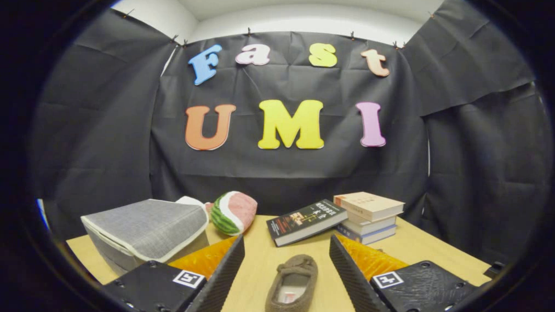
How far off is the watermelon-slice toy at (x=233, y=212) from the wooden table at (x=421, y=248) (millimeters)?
623
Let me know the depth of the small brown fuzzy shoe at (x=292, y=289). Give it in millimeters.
255
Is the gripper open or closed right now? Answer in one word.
Open
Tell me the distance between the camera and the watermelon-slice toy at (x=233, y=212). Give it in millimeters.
548
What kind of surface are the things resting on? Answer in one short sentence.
They are resting on a light wooden tabletop.
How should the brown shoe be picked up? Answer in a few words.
Gently grip it by its sides.
